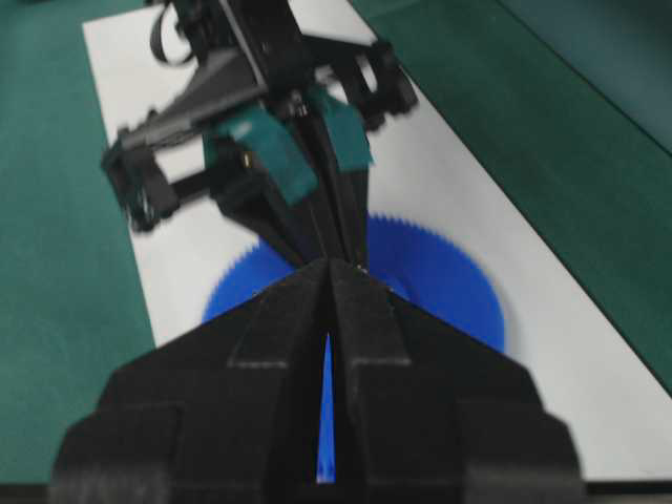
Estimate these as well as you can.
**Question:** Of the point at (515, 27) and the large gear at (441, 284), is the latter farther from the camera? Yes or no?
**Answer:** No.

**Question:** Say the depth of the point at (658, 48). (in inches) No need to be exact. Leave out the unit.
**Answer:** 18

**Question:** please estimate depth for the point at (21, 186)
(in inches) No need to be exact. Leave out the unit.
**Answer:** 19

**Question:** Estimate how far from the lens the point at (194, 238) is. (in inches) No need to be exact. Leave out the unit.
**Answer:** 16

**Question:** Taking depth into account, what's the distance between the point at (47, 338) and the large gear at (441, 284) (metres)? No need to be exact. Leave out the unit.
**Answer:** 0.22

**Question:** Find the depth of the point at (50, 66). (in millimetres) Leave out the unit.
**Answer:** 577

